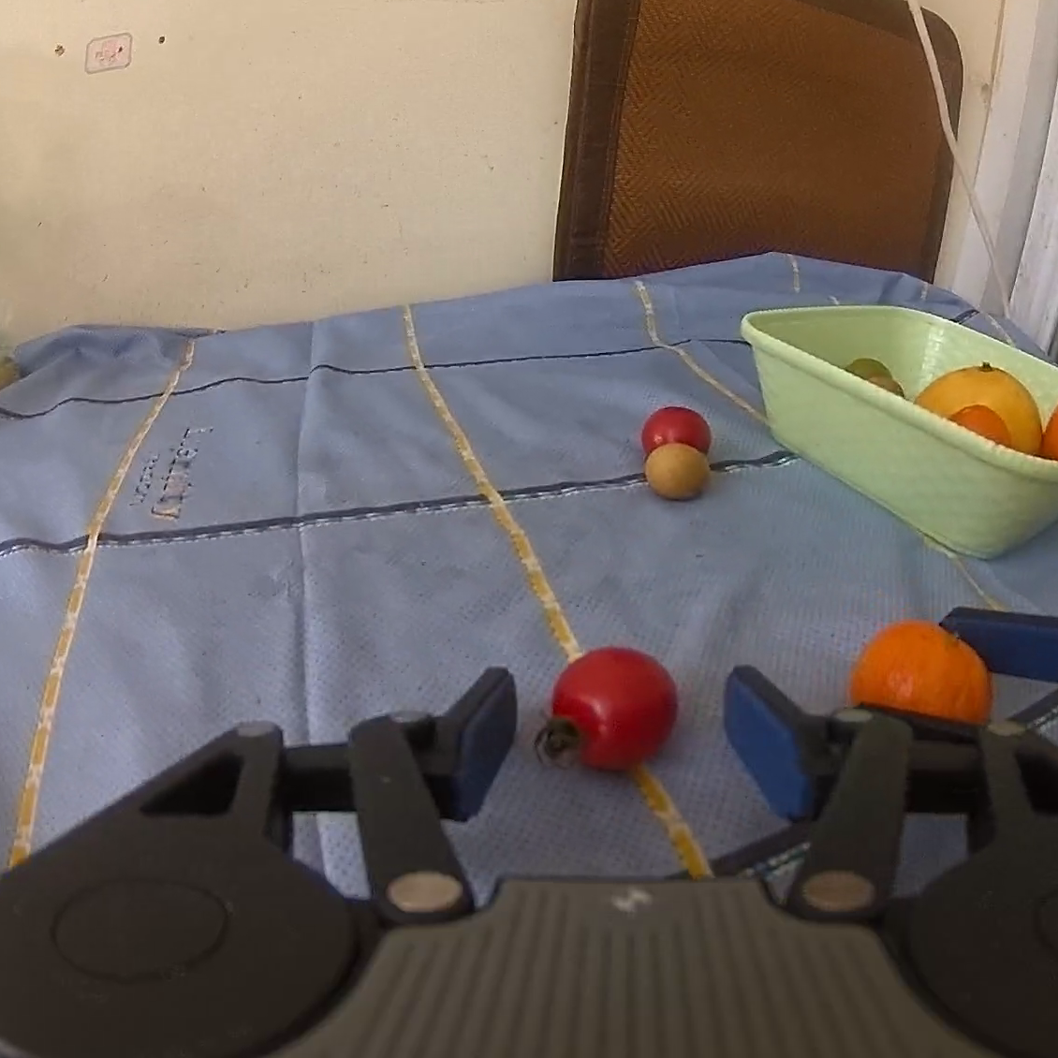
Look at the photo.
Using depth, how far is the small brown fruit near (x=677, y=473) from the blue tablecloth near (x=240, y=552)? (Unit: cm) That's roughly 16.1 cm.
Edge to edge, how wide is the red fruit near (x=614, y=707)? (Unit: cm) It measures about 2.4 cm.
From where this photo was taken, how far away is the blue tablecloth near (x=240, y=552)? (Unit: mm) Its depth is about 211 mm.
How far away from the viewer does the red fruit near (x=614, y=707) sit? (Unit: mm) 146 mm from the camera.
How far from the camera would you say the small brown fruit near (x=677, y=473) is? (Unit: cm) About 26.0 cm.
